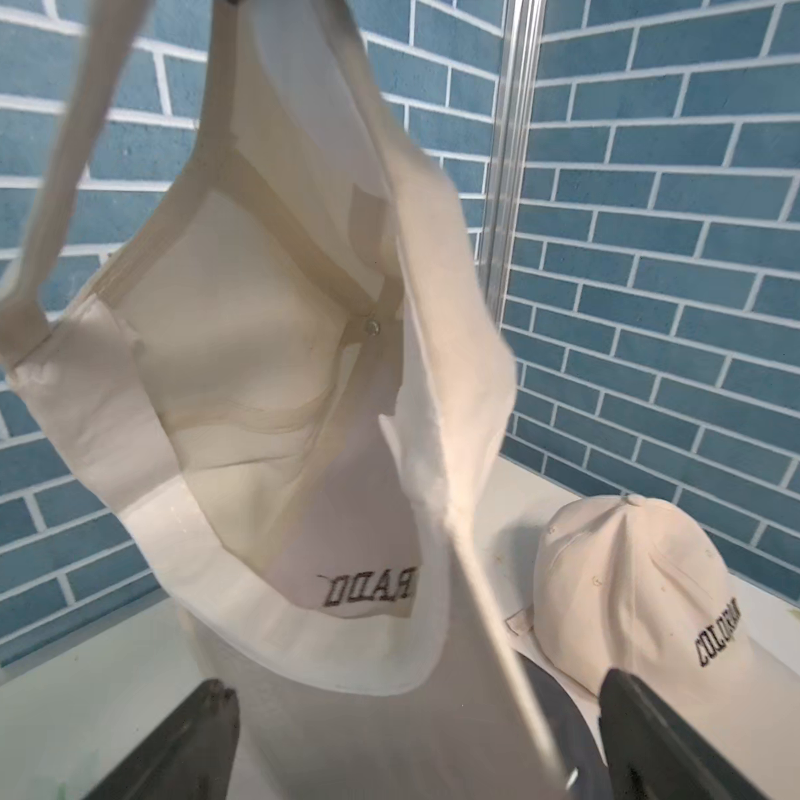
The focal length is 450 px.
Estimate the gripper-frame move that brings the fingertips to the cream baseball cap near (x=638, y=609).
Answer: 0.180 metres to the right, then 0.199 metres down, then 0.200 metres forward
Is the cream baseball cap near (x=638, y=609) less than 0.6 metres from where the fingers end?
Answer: Yep
